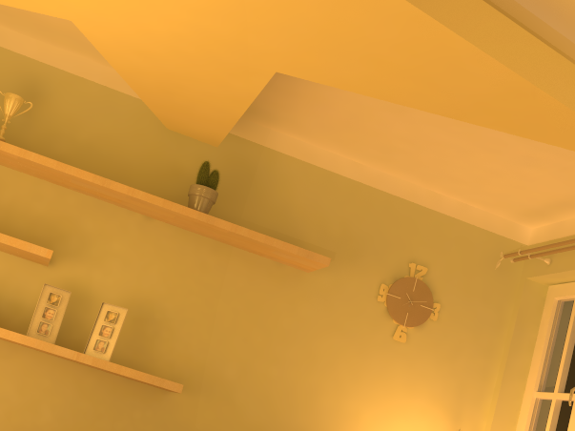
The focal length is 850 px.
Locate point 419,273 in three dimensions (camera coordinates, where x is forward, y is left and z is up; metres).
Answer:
(4.63, -0.71, -0.31)

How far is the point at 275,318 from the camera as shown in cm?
434

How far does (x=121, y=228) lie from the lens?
13.7ft

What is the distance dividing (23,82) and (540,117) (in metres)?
2.46

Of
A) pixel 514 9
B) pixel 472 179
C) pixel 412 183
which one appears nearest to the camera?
pixel 514 9

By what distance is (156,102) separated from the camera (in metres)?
3.87

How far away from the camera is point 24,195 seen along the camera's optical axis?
404 centimetres

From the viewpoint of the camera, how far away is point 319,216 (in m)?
4.51

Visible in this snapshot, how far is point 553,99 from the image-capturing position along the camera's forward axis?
2.87 metres

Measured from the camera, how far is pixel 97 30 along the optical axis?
329 centimetres

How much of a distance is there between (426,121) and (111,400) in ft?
6.49

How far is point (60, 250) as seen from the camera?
4051 mm

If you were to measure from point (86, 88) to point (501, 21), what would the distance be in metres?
2.24

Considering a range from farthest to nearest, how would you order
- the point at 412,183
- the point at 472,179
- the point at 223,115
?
the point at 412,183 → the point at 472,179 → the point at 223,115

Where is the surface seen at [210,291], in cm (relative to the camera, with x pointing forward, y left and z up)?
(425, 39, -38)

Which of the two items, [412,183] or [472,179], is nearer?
[472,179]

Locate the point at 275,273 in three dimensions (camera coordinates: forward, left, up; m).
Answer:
(4.38, 0.07, -0.30)

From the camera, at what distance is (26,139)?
13.4ft

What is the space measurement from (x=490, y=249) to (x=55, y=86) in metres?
2.50

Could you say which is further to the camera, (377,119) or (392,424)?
(392,424)

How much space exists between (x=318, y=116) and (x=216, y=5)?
140cm

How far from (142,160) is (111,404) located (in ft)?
4.03

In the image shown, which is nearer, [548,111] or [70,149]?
[548,111]
